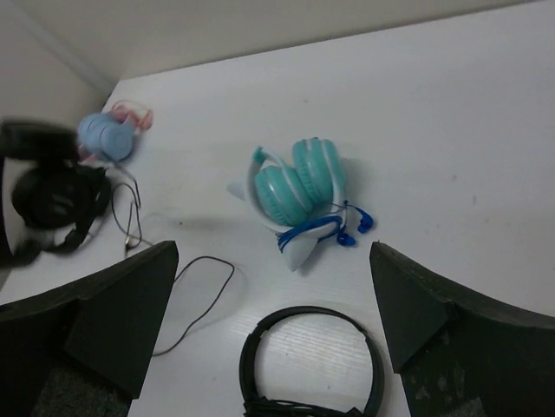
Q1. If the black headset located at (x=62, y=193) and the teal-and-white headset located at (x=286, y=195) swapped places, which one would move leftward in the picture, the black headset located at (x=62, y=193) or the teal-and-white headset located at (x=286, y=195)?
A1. the teal-and-white headset

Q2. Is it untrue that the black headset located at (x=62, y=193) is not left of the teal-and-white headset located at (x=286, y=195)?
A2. yes

